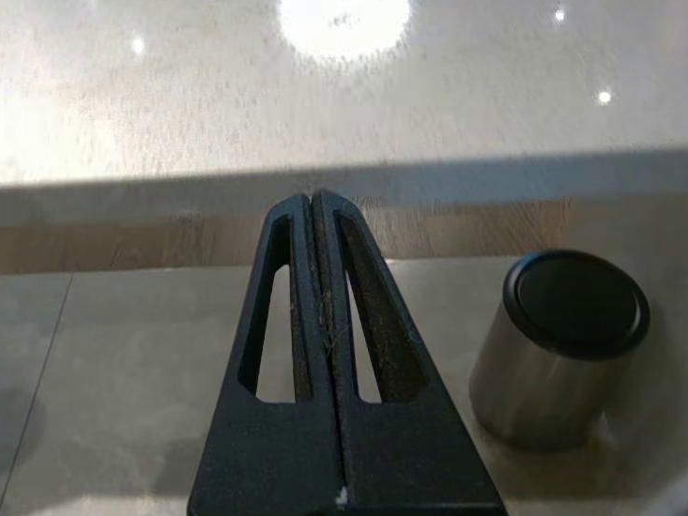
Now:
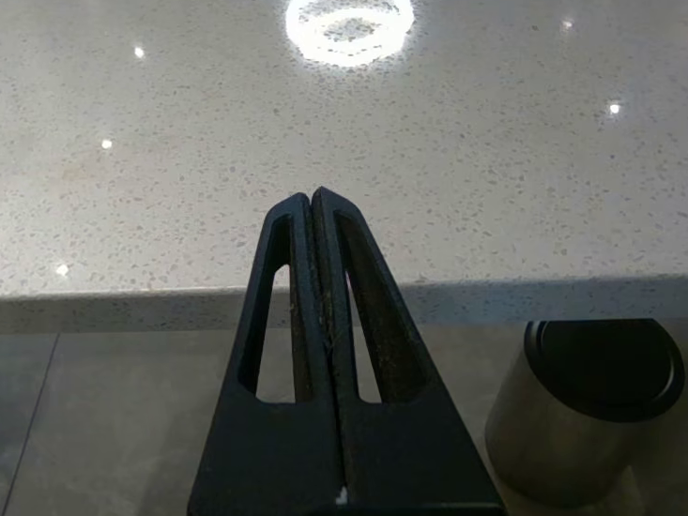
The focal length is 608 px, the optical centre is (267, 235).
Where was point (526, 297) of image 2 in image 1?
[472, 176]
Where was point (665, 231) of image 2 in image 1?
[588, 121]
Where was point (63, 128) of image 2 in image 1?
[80, 59]
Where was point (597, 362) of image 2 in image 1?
[569, 308]
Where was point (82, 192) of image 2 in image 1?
[98, 106]
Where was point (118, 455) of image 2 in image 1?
[122, 411]
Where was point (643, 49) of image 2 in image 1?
out of view
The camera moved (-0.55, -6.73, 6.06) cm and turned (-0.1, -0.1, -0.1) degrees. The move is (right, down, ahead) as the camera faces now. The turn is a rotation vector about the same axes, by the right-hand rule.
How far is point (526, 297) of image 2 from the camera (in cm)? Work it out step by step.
Same point in image 1: (472, 176)
Lens distortion: small
Without the rotation = (472, 176) rotated by (0.1, 0.1, 0.1) degrees = (473, 175)
Parallax in y = 175 - 297 = -122 px
Pixels from centre = 175 - 235 = -60 px
Depth = (focal length × move down - pixels from centre × move ahead) / parallax = (608 × (-6.73) - (-60) × 6.06) / (-122) = (-4091.84 - (-363.6)) / (-122) = -3728.24 / (-122) = 30.6 cm
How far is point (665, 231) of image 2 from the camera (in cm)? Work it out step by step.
Same point in image 1: (588, 121)
Lens distortion: small
Without the rotation = (588, 121) rotated by (0.1, 0.1, 0.1) degrees = (590, 120)
Parallax in y = 120 - 231 = -111 px
Pixels from centre = 120 - 235 = -115 px
Depth = (focal length × move down - pixels from centre × move ahead) / parallax = (608 × (-6.73) - (-115) × 6.06) / (-111) = (-4091.84 - (-696.9)) / (-111) = -3394.94 / (-111) = 30.6 cm
